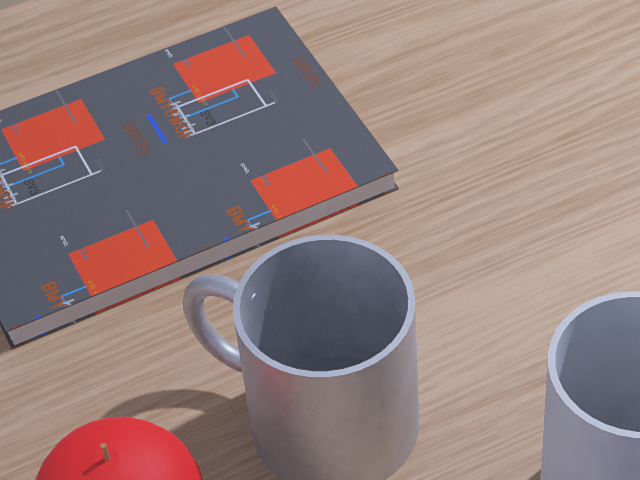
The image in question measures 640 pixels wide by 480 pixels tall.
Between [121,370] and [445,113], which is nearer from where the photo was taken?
[121,370]

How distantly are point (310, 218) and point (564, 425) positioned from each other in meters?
0.241

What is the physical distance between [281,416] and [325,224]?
17.1 centimetres

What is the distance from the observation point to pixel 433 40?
3.272 feet

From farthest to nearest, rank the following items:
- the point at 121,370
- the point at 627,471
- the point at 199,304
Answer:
the point at 121,370, the point at 199,304, the point at 627,471

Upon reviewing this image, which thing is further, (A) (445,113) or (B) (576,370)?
(A) (445,113)

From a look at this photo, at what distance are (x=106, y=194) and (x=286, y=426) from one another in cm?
20.5

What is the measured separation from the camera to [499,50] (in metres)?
0.988

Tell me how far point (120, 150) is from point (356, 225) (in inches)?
5.32

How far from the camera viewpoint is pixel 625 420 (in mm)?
799

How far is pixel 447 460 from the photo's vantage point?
0.809 m

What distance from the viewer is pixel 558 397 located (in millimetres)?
703

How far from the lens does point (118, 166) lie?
926 millimetres

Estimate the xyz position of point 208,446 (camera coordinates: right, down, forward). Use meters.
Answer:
(-0.053, 0.098, 0.822)

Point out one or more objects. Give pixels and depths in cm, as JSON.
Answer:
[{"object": "book", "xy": [172, 171], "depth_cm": 92.1}]

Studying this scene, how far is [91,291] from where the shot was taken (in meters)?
0.870

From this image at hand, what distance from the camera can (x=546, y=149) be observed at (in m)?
0.935

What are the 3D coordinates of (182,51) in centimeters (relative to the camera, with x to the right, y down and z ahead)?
(-7.8, -10.7, 98.2)
